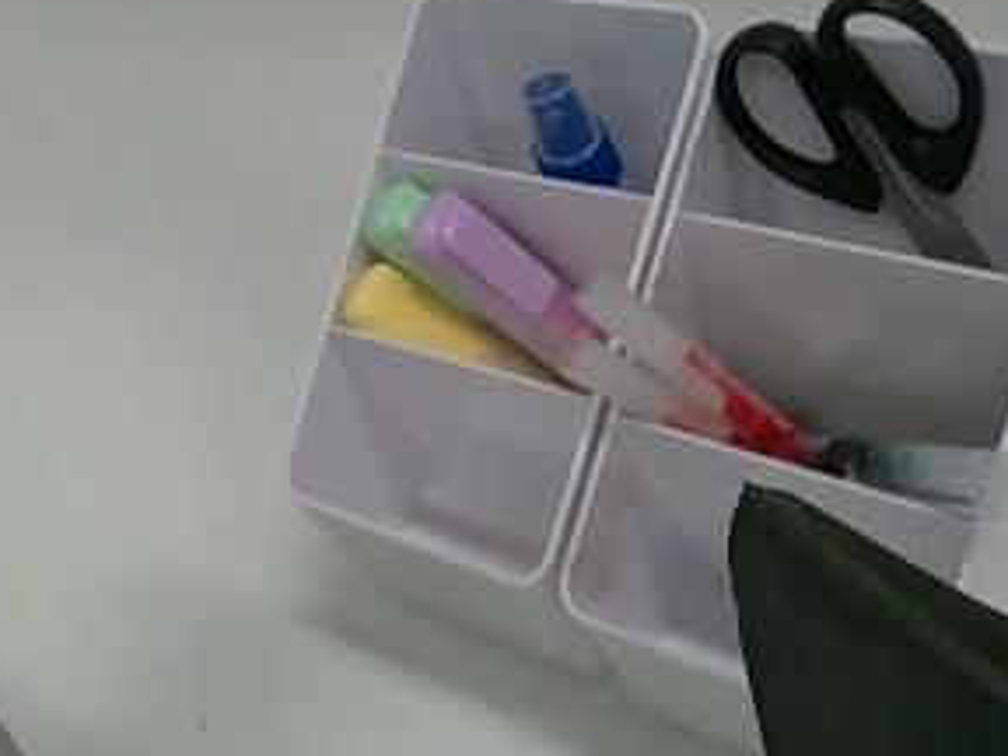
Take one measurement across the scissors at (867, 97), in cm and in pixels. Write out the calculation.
Physical span ≈ 6.4 cm
Edge pixels: (740, 31), (976, 155)
Apparent span = √((976 − 740)² + (155 − 31)²) = 267 px
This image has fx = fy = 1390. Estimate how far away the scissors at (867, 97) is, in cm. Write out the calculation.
Depth = focal length × physical span ÷ apparent span = 1390 × 6.4 ÷ 267 = 33.3 cm
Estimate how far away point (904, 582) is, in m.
0.11
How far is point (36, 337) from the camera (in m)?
0.60
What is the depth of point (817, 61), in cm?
33.7
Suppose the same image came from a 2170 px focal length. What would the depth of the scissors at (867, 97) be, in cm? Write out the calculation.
Depth = focal length × physical span ÷ apparent span = 2170 × 6.4 ÷ 267 = 52.0 cm
